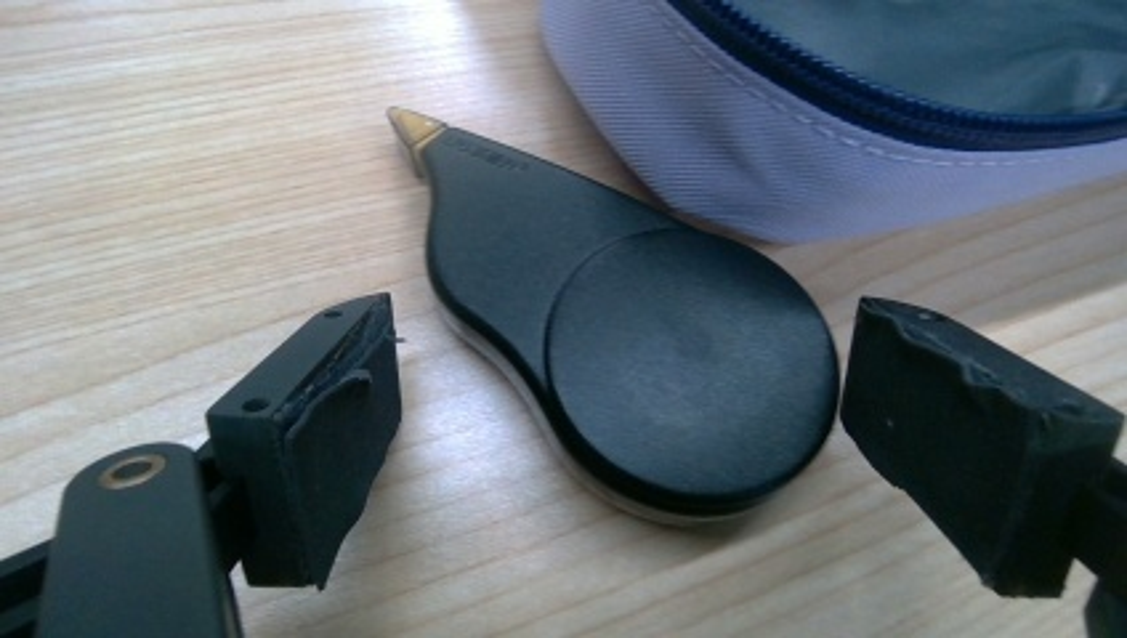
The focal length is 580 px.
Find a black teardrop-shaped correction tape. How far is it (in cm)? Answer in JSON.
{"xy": [655, 336], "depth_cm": 9.3}
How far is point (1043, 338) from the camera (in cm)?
11.7
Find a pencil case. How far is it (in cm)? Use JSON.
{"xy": [814, 120], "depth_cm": 8.2}
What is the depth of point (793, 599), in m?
0.094
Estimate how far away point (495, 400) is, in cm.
10.5
